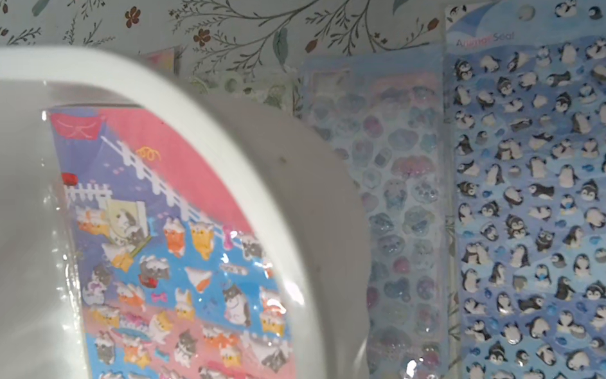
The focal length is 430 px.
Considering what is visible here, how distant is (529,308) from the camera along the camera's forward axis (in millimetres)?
233

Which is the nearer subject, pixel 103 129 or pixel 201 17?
pixel 103 129

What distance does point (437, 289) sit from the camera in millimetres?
251

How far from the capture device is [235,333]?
0.140m

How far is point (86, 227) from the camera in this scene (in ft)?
0.530

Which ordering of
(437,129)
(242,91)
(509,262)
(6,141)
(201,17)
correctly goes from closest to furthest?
1. (6,141)
2. (509,262)
3. (437,129)
4. (242,91)
5. (201,17)

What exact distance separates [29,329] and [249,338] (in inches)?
3.51

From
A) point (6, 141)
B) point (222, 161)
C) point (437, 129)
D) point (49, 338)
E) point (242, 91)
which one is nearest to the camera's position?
point (222, 161)

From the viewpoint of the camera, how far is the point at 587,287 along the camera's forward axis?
0.226 meters

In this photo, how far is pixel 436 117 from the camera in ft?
0.888

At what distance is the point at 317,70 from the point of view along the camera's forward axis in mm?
306

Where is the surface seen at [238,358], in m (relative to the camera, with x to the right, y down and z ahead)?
(-0.021, 0.052, 0.141)

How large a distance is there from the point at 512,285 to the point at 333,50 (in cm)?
18.6

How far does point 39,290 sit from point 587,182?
27.0 cm

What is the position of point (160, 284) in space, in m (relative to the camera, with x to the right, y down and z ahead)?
(-0.049, 0.031, 0.152)

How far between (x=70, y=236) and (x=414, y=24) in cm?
23.5

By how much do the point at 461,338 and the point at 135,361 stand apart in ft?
0.570

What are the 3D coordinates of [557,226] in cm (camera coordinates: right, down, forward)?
(14.5, 2.0, 23.7)

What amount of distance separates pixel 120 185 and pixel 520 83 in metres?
0.228

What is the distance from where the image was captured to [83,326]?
0.174 meters

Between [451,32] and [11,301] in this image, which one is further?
[451,32]

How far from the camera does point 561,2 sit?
0.256 metres

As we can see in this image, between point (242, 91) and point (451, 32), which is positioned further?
point (242, 91)
